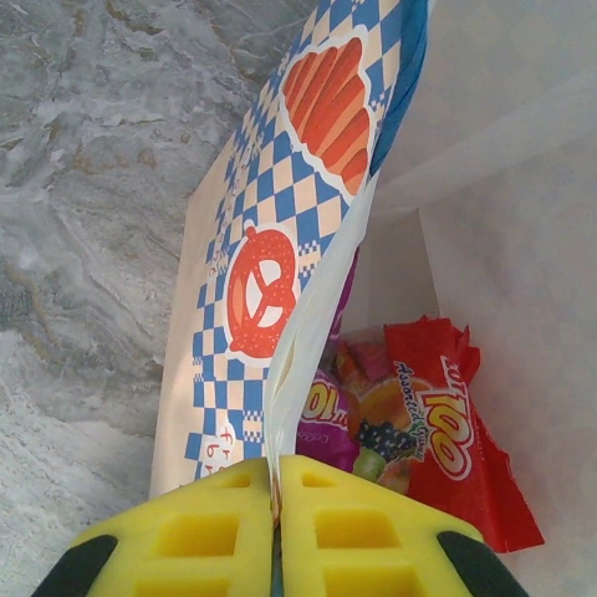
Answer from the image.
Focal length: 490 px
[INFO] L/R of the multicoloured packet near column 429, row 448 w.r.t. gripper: right
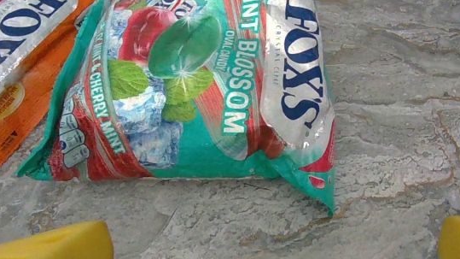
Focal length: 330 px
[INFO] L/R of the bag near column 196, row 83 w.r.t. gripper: left
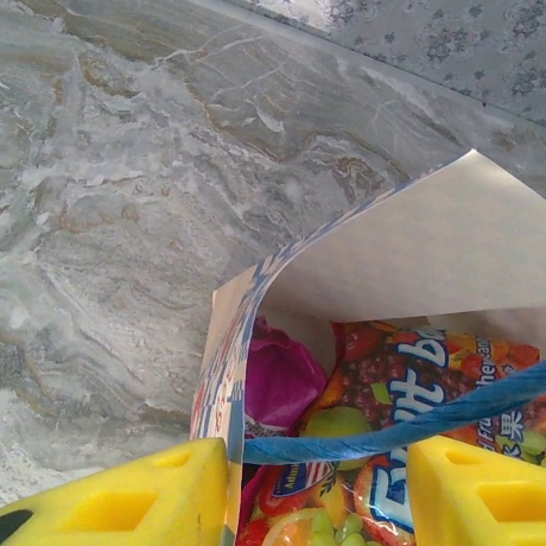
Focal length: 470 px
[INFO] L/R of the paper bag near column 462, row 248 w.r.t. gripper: right
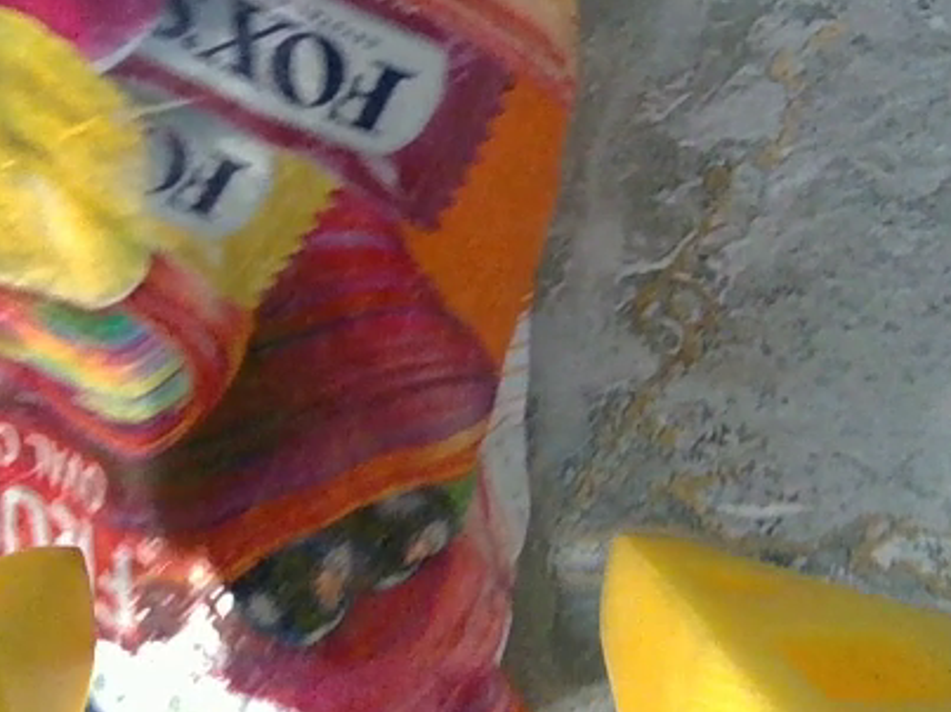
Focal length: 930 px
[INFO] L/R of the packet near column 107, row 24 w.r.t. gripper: left
